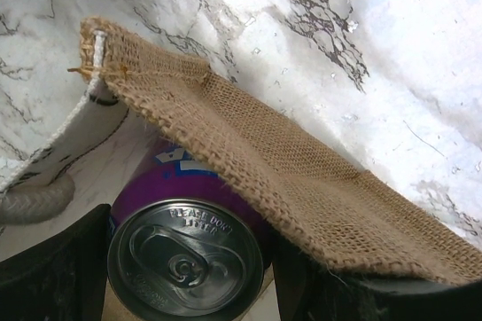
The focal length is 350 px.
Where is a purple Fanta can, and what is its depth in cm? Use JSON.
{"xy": [190, 247], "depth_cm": 11.3}
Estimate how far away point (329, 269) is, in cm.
8.0
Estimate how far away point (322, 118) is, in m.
0.216
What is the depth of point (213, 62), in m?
0.212
